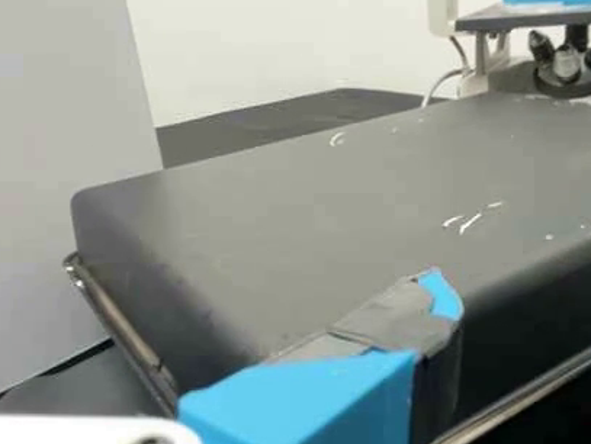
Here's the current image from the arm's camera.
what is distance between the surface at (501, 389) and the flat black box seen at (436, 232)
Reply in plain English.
distance from the surface at (501, 389) to the flat black box seen at (436, 232) is roughly 75 millimeters
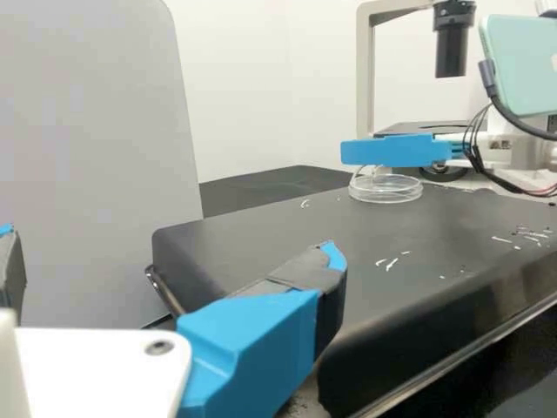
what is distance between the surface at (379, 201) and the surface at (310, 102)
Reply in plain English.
distance from the surface at (379, 201) to the surface at (310, 102) is roughly 1078 millimeters
